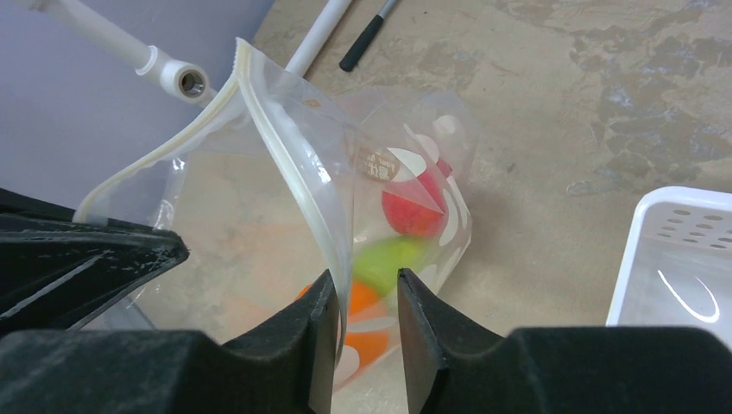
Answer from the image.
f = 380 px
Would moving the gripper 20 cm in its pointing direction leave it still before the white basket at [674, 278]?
No
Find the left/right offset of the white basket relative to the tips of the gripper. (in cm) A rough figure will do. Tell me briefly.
Something like 22 cm to the right.
